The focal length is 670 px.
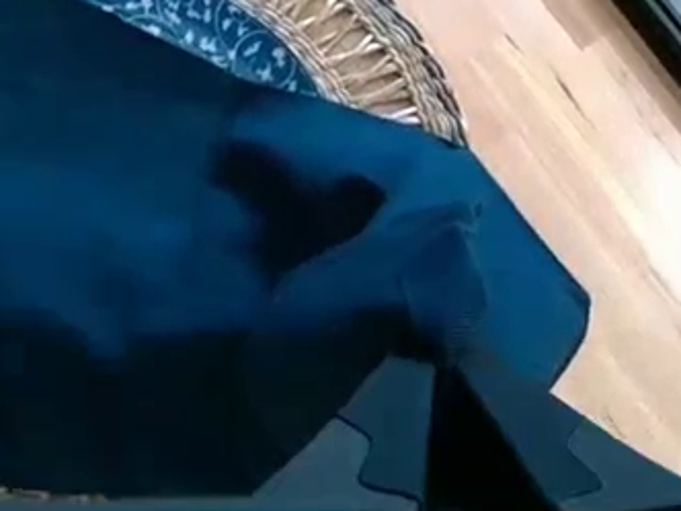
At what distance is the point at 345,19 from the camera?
0.403 meters

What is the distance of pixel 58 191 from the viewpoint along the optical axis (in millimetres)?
303

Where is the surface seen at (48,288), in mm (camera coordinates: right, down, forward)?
(-121, 14, 283)

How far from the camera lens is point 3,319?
0.276 m

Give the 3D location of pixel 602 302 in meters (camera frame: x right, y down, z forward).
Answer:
(0.157, 0.028, 0.391)

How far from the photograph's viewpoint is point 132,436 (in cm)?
27.1

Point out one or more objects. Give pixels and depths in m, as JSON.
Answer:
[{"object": "plate", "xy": [171, 7], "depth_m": 0.350}]

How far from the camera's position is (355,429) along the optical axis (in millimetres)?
71

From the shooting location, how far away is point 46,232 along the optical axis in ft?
0.963

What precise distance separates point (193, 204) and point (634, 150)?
0.965 ft

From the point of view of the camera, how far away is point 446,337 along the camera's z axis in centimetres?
10.0

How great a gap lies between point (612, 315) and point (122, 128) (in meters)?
0.291

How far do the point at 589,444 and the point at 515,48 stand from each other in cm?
40.9

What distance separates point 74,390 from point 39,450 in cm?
2.7

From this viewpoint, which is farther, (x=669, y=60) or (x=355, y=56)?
(x=669, y=60)

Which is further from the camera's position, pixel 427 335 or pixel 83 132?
pixel 83 132

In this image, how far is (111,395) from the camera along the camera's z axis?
27.3cm

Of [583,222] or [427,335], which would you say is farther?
[583,222]
